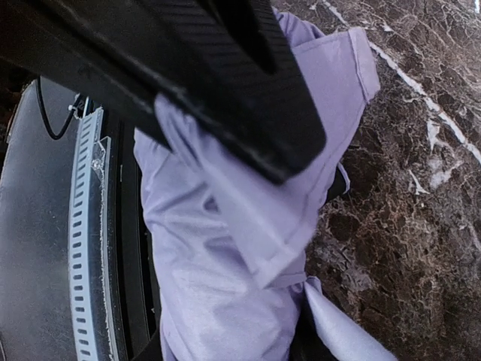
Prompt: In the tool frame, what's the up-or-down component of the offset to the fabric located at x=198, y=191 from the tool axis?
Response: Up: 60 mm

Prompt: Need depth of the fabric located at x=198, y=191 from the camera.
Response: 58 mm

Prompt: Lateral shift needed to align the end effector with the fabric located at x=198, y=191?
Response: Left: 8 mm

